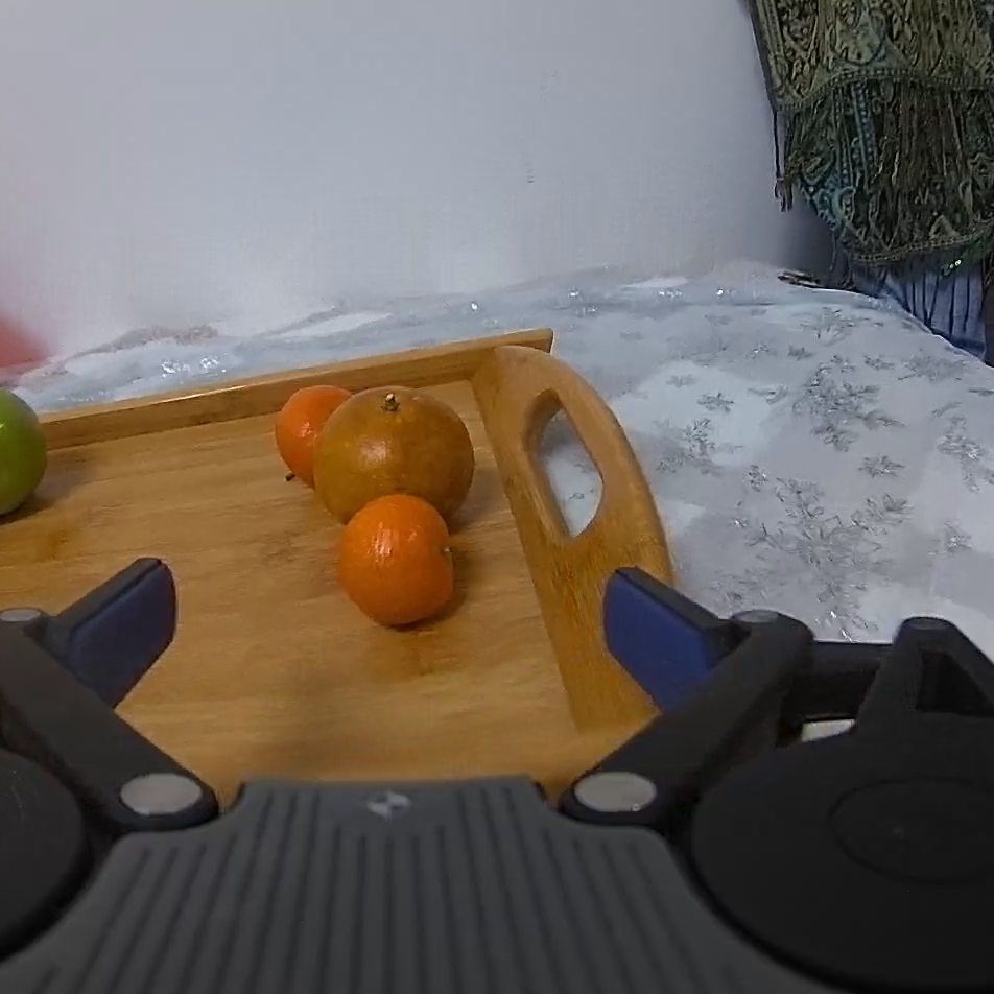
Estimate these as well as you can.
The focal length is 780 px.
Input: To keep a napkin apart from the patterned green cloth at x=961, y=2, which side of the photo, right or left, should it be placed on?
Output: left
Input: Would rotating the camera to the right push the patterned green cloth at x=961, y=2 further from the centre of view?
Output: no
